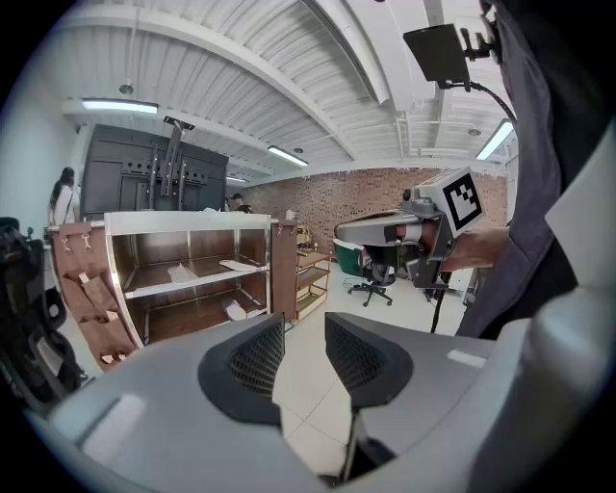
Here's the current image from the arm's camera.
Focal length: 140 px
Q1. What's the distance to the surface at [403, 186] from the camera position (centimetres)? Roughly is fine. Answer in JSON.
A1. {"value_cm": 276}

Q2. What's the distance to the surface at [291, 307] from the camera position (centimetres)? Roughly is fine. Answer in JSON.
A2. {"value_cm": 117}

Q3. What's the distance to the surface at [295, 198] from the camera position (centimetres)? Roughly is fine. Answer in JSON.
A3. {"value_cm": 464}

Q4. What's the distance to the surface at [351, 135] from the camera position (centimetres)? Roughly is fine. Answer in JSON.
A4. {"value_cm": 253}

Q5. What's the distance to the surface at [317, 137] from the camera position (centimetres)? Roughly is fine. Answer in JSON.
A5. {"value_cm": 276}

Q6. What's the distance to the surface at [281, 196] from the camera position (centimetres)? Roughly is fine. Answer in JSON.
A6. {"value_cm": 501}

